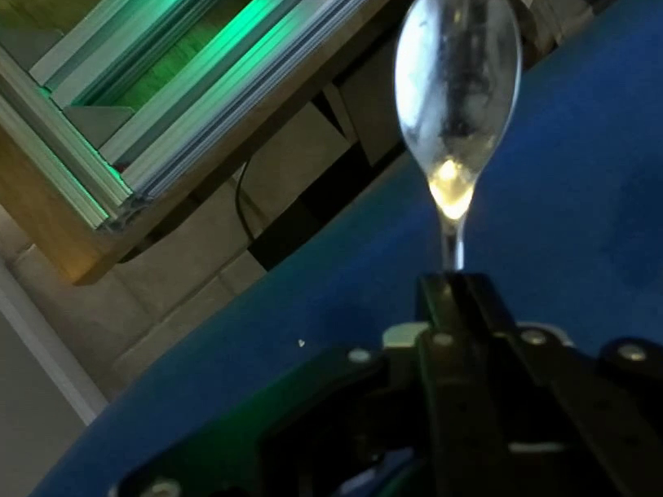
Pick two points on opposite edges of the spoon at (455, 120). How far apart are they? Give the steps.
True size ≈ 3.0 cm
Edges: (400, 120), (509, 120)
Size in pixels = 509 - 400 = 109 px
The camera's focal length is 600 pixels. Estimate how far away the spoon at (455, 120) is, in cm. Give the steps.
Distance = focal length · true size / size in pixels = 600 · 3.0 / 109 = 16.5 cm
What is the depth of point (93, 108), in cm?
38.9
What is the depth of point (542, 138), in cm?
30.9
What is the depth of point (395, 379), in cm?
12.3
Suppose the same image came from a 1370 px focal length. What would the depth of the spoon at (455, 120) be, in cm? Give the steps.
Distance = focal length · true size / size in pixels = 1370 · 3.0 / 109 = 37.7 cm
